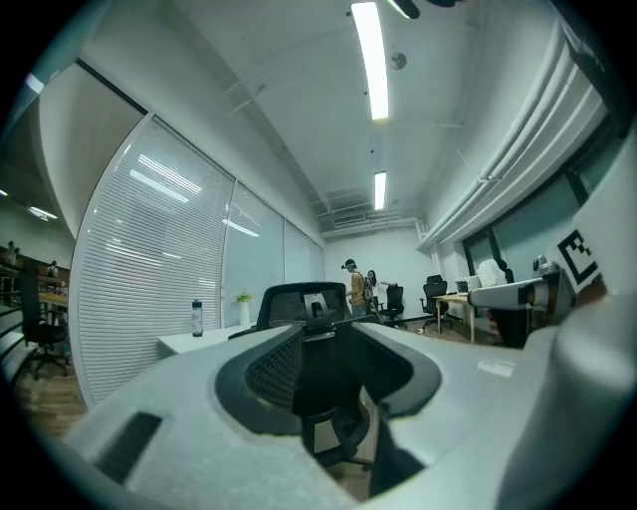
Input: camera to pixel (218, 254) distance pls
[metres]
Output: 1.23 meters
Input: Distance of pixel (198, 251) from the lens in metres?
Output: 1.04 meters
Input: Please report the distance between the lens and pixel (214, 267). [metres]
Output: 1.17 meters
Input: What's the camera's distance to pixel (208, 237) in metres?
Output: 1.15 meters
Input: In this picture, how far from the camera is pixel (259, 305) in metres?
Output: 1.64 meters
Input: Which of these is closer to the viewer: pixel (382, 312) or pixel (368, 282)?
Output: pixel (368, 282)
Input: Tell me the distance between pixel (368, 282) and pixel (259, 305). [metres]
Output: 1.79 meters
